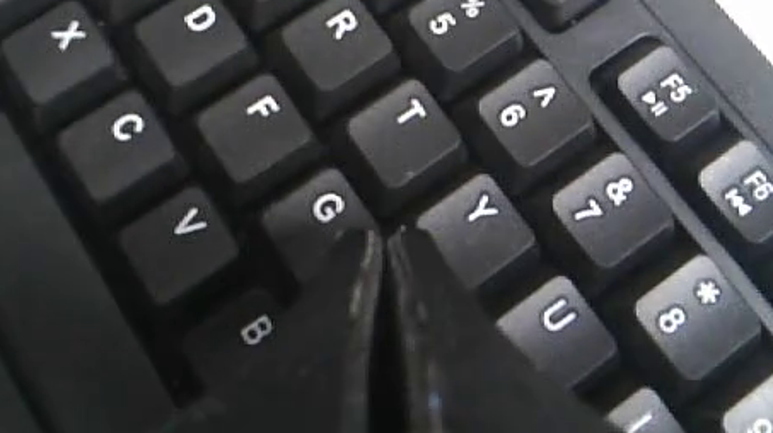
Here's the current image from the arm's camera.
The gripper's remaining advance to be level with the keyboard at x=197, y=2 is 1.3 inches.
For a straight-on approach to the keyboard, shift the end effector 1.2 inches to the left and 1.6 inches up.
